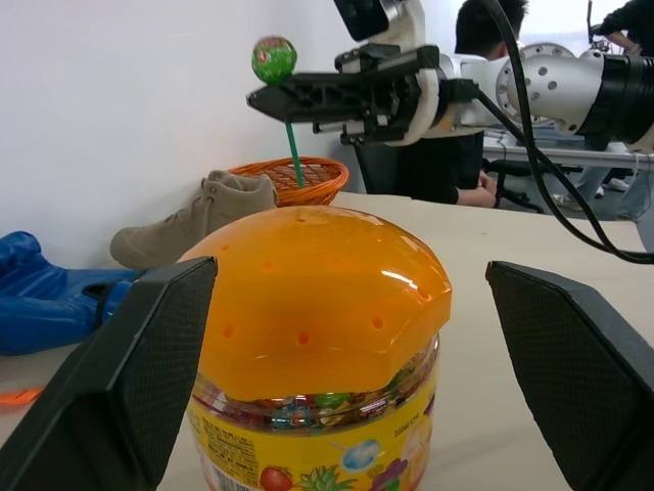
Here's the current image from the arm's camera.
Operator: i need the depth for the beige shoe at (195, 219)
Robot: about 604 millimetres
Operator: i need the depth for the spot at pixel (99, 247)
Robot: about 609 millimetres
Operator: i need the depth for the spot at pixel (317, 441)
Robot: about 152 millimetres
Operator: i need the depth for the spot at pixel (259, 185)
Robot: about 606 millimetres
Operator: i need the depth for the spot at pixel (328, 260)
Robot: about 162 millimetres
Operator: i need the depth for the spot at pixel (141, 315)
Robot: about 67 millimetres
